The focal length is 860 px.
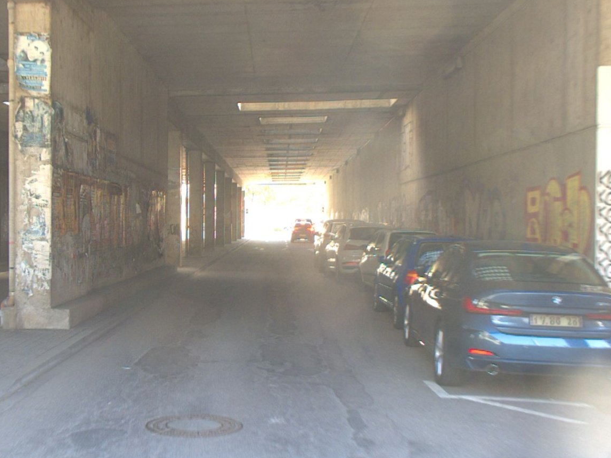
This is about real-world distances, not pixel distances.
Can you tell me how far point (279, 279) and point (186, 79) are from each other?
230 inches

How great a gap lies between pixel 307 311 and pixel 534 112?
508 centimetres

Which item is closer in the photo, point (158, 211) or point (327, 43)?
point (327, 43)

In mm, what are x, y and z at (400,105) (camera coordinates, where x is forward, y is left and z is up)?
(27514, -2975, 3709)

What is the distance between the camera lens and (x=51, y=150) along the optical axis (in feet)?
37.4

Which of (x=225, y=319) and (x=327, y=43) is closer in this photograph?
(x=225, y=319)

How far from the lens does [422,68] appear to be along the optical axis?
865 inches

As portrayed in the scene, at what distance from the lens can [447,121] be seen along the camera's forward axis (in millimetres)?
21290

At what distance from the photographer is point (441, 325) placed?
363 inches

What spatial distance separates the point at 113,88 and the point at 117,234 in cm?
263

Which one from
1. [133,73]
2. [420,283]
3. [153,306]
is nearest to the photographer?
[420,283]

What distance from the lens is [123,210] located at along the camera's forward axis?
16.7 metres

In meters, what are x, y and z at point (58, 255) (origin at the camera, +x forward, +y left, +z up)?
(11.73, 3.42, -0.35)

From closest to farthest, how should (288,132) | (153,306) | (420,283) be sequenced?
(420,283) → (153,306) → (288,132)

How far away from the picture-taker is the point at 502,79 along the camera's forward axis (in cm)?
1635

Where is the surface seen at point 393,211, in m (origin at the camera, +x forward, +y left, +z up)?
(30.71, -3.08, 0.58)

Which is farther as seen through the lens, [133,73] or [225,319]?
[133,73]

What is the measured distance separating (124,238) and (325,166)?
39.9m

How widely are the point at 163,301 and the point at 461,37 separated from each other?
8167mm

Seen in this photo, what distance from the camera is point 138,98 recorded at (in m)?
18.6

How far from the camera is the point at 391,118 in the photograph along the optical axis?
30904mm

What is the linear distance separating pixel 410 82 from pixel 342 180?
3168 cm

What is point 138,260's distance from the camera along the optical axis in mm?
18661
